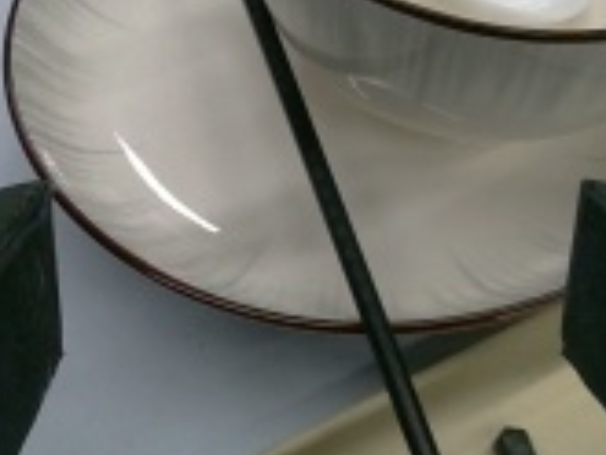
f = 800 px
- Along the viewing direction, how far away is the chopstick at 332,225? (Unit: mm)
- Roughly 162 mm
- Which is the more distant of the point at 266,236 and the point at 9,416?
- The point at 266,236
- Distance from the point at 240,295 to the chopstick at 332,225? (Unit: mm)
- Roughly 24 mm
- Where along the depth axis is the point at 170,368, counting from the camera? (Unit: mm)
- Roughly 183 mm
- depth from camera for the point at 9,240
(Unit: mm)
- Roughly 85 mm
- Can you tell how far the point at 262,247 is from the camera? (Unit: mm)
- Roughly 190 mm
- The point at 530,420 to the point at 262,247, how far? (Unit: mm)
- Roughly 69 mm
